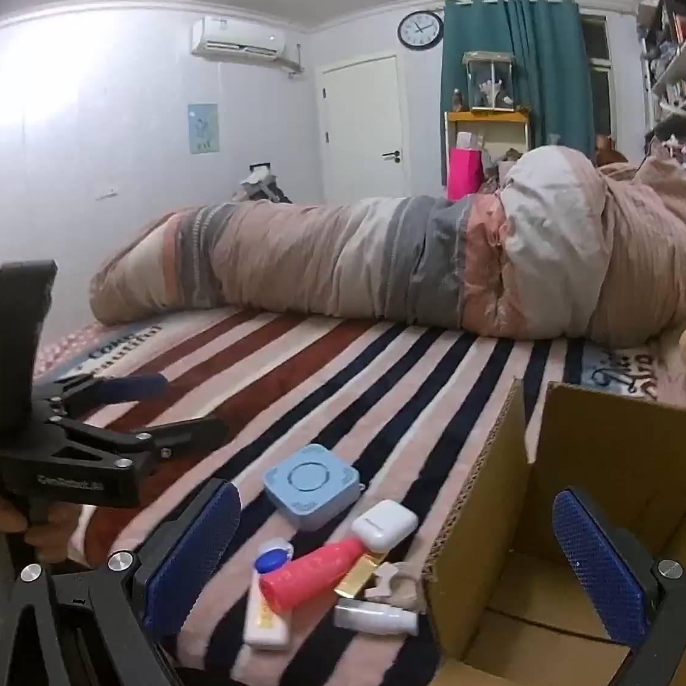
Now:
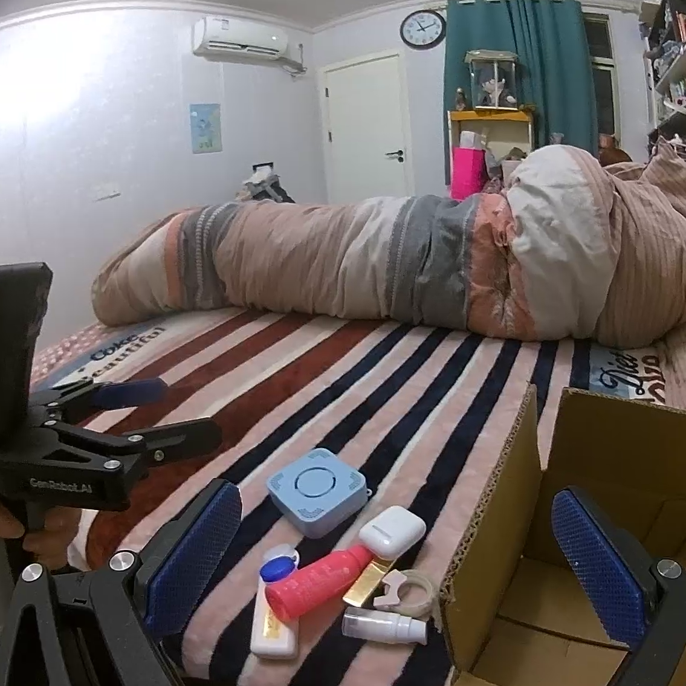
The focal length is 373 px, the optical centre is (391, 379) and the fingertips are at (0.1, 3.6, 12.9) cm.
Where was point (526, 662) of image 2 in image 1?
[517, 653]
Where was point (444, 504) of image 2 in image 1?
[435, 498]
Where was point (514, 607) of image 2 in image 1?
[504, 600]
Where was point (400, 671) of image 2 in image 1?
[391, 662]
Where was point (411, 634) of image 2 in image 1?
[402, 625]
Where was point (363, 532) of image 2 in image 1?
[355, 525]
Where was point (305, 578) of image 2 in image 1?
[298, 570]
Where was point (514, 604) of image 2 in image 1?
[504, 597]
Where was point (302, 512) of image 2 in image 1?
[296, 506]
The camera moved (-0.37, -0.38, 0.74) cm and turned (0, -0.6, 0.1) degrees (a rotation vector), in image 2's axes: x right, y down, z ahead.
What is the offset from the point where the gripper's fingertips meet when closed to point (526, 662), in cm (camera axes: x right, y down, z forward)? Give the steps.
Same point in image 1: (517, 653)
Lens distortion: too large to triangulate
Depth by eye ≈ 19.9 cm
Right of the camera ≈ 9.8 cm
Down from the camera ≈ 20.6 cm
Offset = (right, down, depth) - fingertips = (9.8, 20.6, 19.9) - (0.1, 3.6, 12.9) = (9.7, 17.0, 7.0) cm
Would the fingertips close on that exact spot? no
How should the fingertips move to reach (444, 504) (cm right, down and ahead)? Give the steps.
Same point in image 1: (435, 498)
Lens distortion: small
Without the rotation = (435, 498) rotated by (0, 0.6, -0.1) degrees = (439, 498)
Shift in y = 498 - 504 = -6 px, too small to triangulate
Depth by eye ≈ 35.3 cm
Right of the camera ≈ 5.2 cm
Down from the camera ≈ 12.4 cm
Offset = (right, down, depth) - fingertips = (5.2, 12.4, 35.3) - (0.1, 3.6, 12.9) = (5.1, 8.8, 22.4) cm
Would the fingertips close on that exact spot? no
